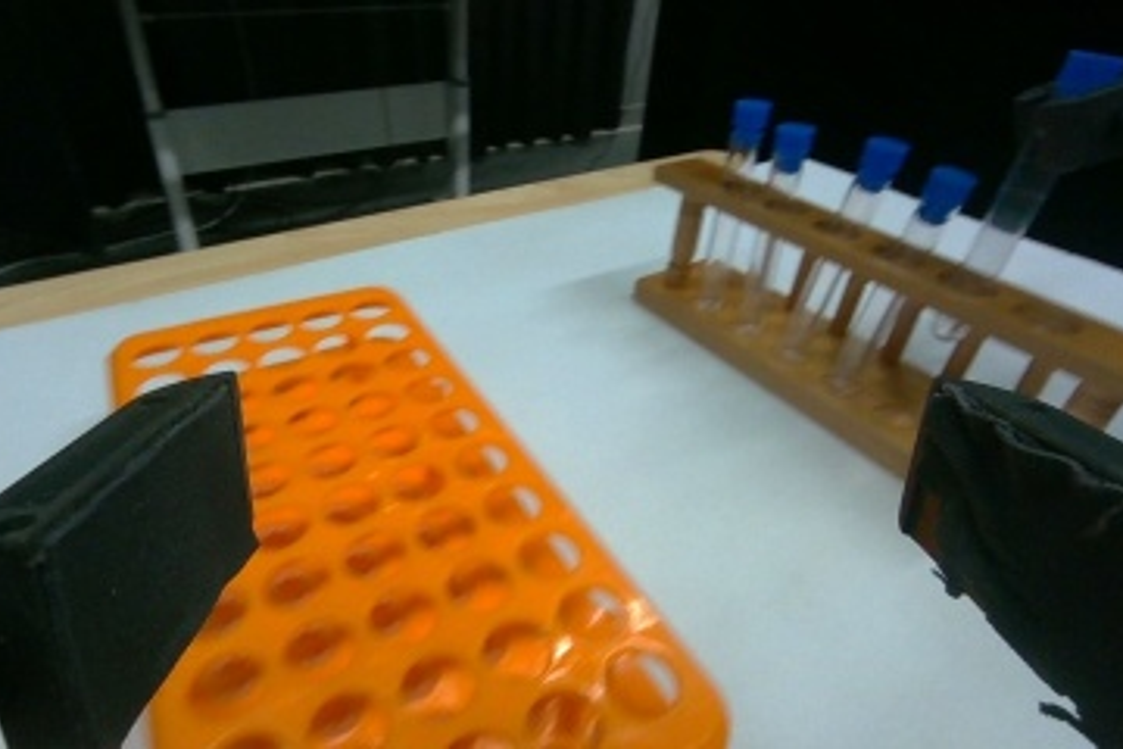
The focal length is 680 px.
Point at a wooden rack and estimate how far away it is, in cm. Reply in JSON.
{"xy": [1121, 366], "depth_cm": 22.5}
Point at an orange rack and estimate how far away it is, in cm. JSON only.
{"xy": [435, 622], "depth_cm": 17.9}
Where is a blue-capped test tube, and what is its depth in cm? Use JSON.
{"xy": [949, 182], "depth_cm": 26.6}
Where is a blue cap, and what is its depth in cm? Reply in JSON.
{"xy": [884, 148], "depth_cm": 28.3}
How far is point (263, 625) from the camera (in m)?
0.18
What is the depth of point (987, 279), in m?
0.28
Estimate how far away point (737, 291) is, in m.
0.41
